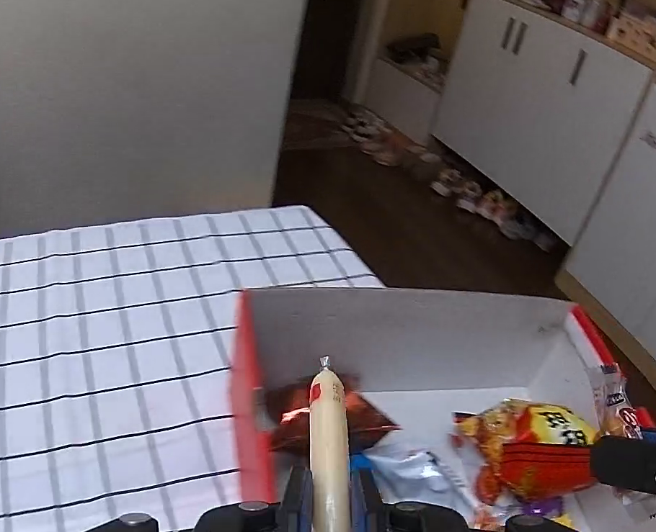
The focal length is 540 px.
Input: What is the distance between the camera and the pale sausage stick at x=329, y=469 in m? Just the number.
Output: 0.13
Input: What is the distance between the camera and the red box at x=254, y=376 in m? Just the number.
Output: 0.29
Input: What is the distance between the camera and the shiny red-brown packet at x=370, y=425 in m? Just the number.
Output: 0.33
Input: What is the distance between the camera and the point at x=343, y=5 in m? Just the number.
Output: 2.78
